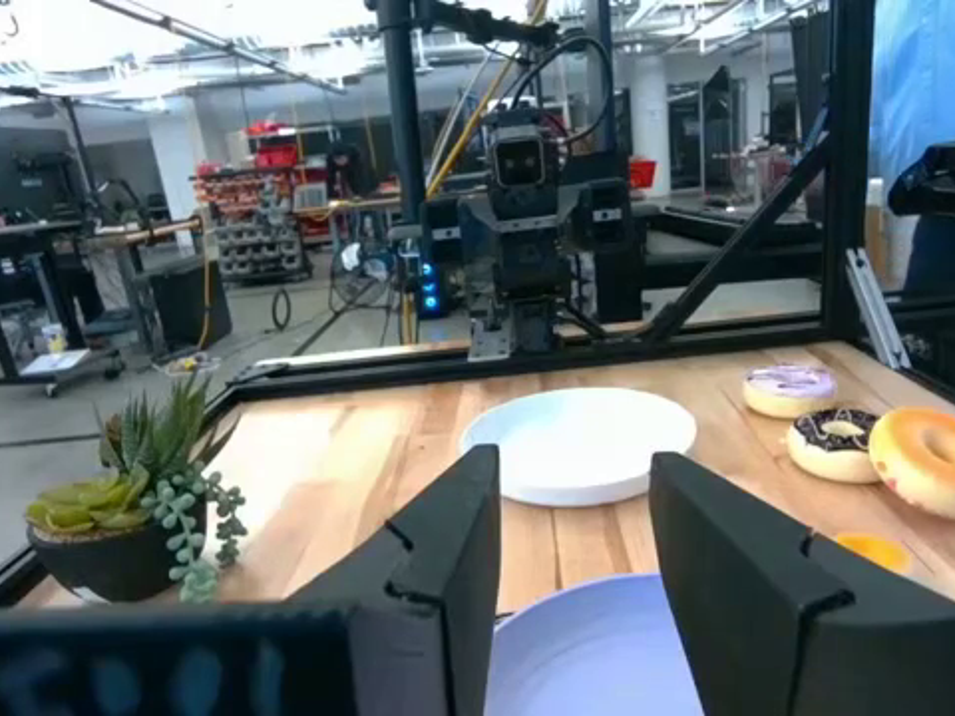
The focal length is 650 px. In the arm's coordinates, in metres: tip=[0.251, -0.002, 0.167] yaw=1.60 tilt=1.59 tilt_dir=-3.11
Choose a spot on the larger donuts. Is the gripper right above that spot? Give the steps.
Larger donuts: pixel (938, 458)
Going straight down, the gripper lands: below the picture
Offset right in the picture ≈ 0.233 m
Offset up in the picture ≈ 0.265 m
Picture right, in the arm's axes = (cos(yaw), sin(yaw)) = (cos(1.60), sin(1.60)) = (-0.029, 1.000)
Picture up, in the arm's axes = (-sin(yaw), cos(yaw)) = (-1.000, -0.029)
Move = offset right * picture right + offset up * picture up = 0.233 * (-0.029, 1.000) + 0.265 * (-1.000, -0.029) = (-0.272, 0.225) m
Target = tip + move = (0.251, -0.002) + (-0.272, 0.225) = (-0.021, 0.223) m
Distance to move = sqrt((-0.272)^2 + 0.225^2) = 0.353 m
Lined up (within 0.02 m)? 0.353 >= 0.02, so no
